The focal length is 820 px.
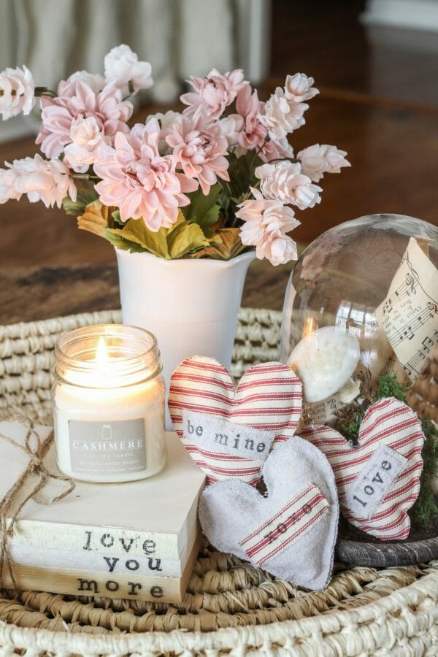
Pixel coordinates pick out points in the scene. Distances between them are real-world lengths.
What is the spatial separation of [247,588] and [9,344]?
1.46 feet

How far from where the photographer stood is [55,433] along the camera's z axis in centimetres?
72

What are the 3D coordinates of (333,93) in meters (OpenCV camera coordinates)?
(0.57, -1.16, 4.04)

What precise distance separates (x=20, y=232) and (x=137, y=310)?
1.92 metres

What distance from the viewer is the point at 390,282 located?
79 centimetres

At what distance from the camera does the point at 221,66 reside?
3783mm

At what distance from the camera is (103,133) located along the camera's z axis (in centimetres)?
77

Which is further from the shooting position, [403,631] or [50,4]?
[50,4]

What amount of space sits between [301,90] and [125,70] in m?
0.20

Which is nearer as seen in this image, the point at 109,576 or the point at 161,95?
the point at 109,576

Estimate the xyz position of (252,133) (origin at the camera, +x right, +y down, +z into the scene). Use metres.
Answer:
(0.03, -0.19, 0.82)

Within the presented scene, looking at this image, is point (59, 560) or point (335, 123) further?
point (335, 123)

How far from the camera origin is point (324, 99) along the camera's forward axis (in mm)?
4016

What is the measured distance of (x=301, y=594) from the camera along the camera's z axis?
0.70 metres

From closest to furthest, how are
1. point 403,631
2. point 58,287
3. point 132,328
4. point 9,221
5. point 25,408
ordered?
point 403,631, point 132,328, point 25,408, point 58,287, point 9,221

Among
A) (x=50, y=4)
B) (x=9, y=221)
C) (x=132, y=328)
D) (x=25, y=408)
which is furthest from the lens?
(x=50, y=4)

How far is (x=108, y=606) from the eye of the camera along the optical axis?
2.24 ft

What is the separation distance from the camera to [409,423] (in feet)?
2.30

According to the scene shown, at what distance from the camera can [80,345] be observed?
0.75 meters

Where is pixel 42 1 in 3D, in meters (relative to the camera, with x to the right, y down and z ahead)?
(-0.69, -1.28, 3.22)

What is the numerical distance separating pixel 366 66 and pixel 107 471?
4.26m

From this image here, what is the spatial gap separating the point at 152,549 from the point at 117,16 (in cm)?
323

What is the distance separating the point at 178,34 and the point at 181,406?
3.37 metres
